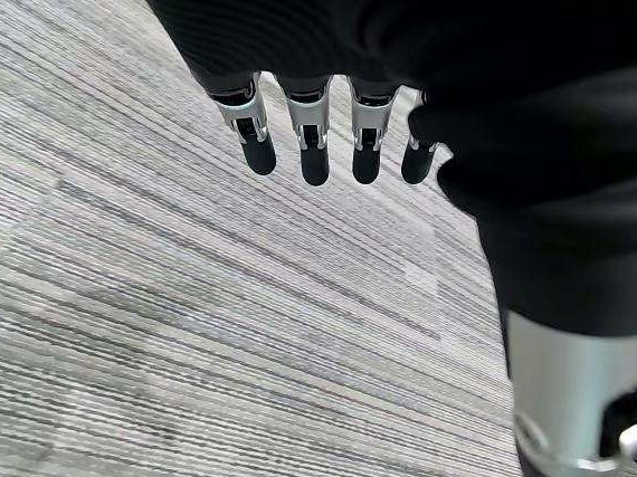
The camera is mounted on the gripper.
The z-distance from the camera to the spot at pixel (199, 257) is 30.0 centimeters.
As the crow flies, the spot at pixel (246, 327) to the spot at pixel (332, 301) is 10.1 centimeters.
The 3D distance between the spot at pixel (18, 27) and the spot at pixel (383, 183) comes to 41.4 centimeters.
